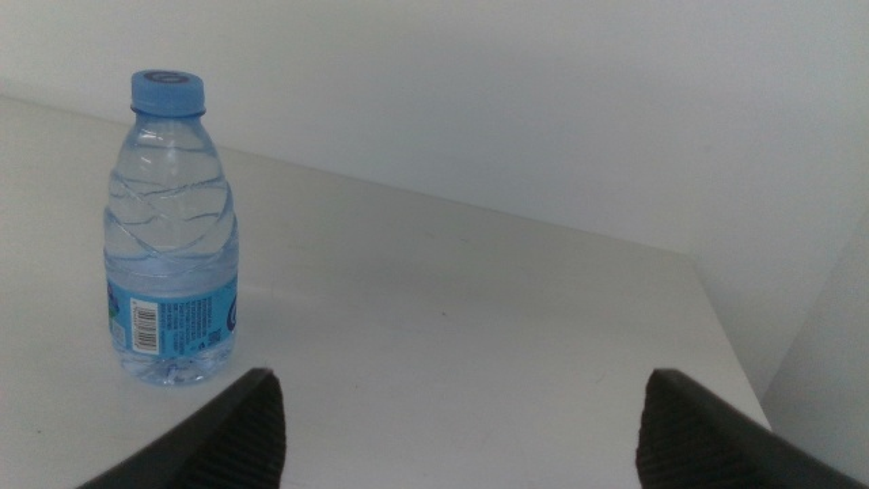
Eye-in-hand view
If the robot's rightward approach in the camera view was meant to end in line with the blue cap seen at x=167, y=90, which error did it make, stopped short or overshot?

overshot

To bring the bottle seen at x=170, y=224 to the middle of the view, should the viewport pan left or right?

left

In OpenGL-style texture coordinates with v = 0 at the bottom of the image, which has the smaller v, the blue cap seen at x=167, y=90 or the bottle seen at x=170, y=224?

the bottle

